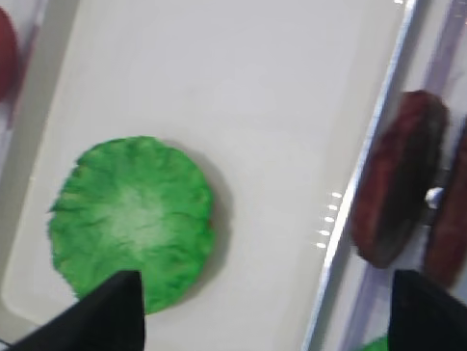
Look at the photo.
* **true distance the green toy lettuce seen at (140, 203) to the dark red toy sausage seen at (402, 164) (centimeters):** 18.0
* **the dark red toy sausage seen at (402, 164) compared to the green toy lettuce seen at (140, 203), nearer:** dark red toy sausage
